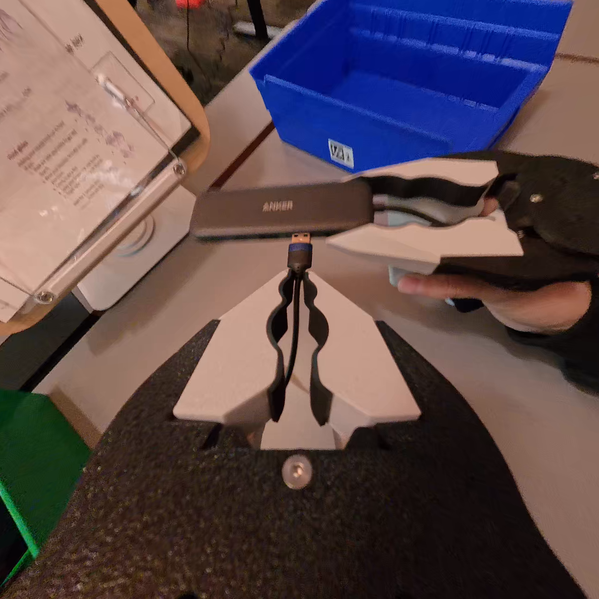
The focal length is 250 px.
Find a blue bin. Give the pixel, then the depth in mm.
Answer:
(405,81), 394 mm

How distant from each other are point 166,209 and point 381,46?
41.9cm

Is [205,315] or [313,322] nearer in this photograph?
[313,322]

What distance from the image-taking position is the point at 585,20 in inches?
14.78

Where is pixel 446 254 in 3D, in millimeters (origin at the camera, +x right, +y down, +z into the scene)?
(78, -24, 133)

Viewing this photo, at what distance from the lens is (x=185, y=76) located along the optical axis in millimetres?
1852

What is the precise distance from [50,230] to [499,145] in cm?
53.1

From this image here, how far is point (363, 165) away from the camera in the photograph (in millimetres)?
331

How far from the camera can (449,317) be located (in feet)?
0.884

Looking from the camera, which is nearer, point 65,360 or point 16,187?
point 16,187

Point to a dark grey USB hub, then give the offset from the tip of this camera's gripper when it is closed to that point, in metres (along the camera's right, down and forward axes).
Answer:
(282, 210), offset (-0.011, -0.043, 0.009)

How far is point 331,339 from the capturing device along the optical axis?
0.288ft

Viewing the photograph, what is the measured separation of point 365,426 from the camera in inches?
2.43

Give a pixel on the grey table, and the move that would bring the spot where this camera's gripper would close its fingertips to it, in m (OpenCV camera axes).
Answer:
(503, 409), offset (0.188, 0.115, 0.079)

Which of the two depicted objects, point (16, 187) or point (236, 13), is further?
point (236, 13)

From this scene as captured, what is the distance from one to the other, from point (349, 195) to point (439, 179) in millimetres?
58

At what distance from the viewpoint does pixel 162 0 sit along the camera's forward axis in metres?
2.516

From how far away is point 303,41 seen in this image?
13.95 inches

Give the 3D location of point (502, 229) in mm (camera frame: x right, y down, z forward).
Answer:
(110, -38, 136)

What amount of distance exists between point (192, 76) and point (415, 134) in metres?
2.447
